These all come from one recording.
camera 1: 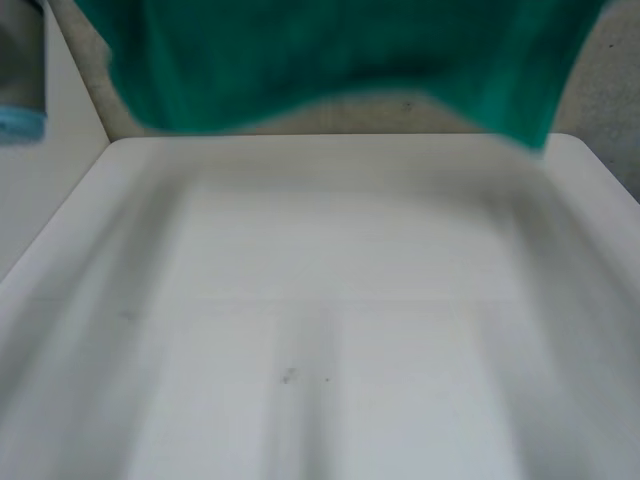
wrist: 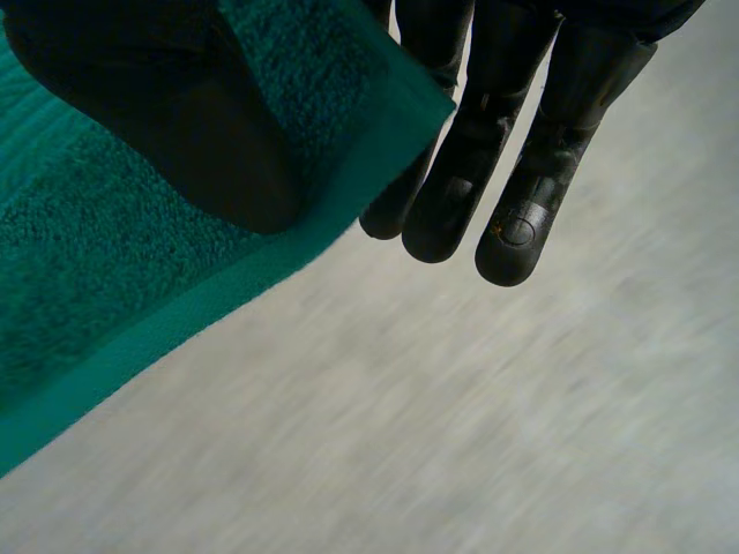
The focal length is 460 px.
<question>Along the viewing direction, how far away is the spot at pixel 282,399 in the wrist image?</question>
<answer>545 mm</answer>
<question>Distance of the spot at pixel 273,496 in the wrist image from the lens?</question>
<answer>527 mm</answer>
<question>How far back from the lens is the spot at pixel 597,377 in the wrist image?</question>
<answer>616 mm</answer>
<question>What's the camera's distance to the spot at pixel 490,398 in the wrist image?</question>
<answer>591 mm</answer>
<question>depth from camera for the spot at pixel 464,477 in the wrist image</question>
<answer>573 mm</answer>
